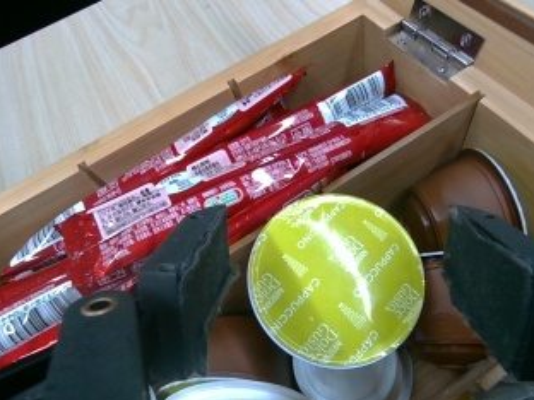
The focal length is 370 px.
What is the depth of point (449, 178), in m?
0.14
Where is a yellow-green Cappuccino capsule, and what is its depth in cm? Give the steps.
Pixel: (336, 277)
Edge pixels: (249, 280), (423, 280)
Size in the image = 423 - 249 = 174 px
Real size ~ 5.2 cm
Depth = focal length * real size / size in the image = 370 * 5.2 / 174 = 11.1 cm
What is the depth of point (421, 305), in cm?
10.9
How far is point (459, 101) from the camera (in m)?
0.14
